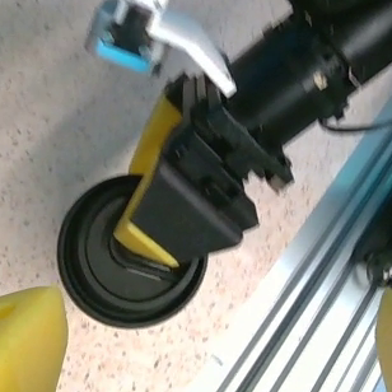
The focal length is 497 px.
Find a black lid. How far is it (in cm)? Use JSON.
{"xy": [106, 278], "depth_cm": 27.1}
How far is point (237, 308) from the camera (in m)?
0.407
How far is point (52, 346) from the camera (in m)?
0.088
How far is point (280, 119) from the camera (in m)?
0.252
